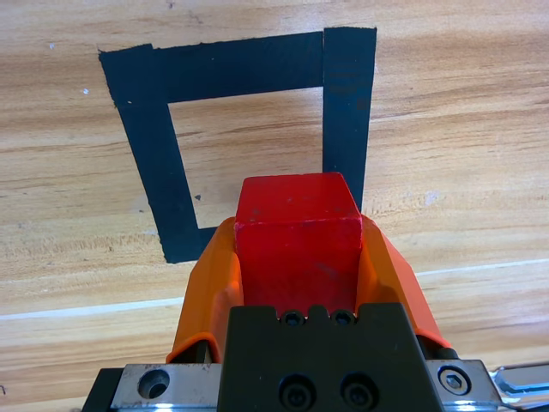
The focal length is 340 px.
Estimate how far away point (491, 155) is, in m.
0.157
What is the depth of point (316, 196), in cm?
11.5
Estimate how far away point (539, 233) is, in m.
0.185
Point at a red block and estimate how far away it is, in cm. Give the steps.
Position in the image: (298, 225)
Endpoints: (237, 247), (360, 241)
Size in the image = √((360 - 237)² + (247 - 241)²) = 123 px
True size ≈ 3.9 cm
Distance from the camera = focal length · true size / size in the image = 340 · 3.9 / 123 = 10.8 cm
